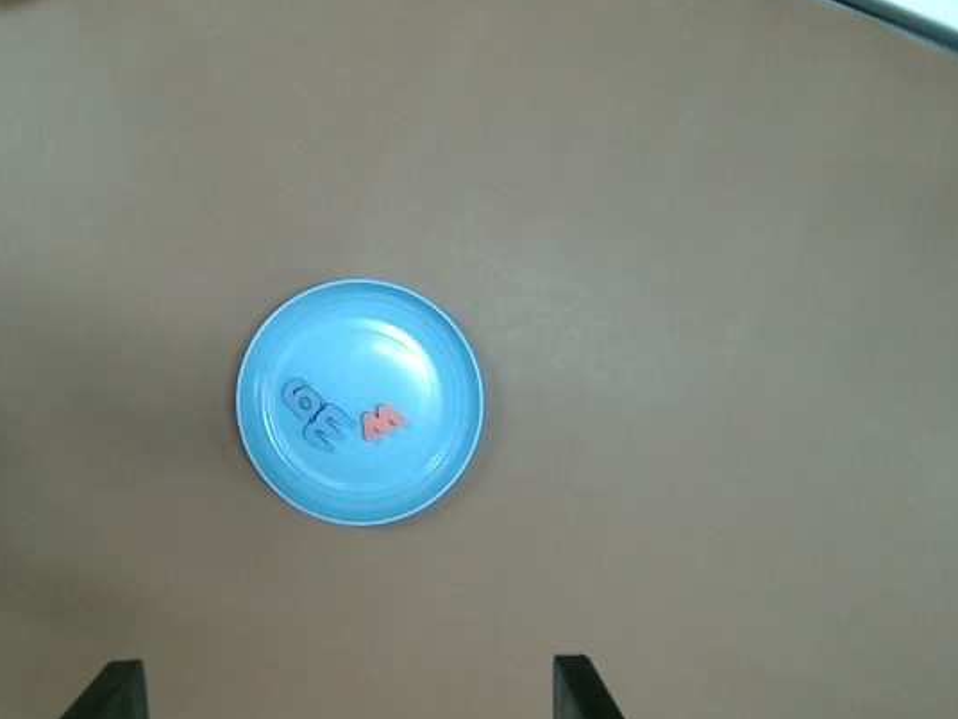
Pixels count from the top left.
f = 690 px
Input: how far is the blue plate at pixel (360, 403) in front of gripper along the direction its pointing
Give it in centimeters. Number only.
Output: 41.0
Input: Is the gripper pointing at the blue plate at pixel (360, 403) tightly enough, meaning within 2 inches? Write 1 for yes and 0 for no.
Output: 1
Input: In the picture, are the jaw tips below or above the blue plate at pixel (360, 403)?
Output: below
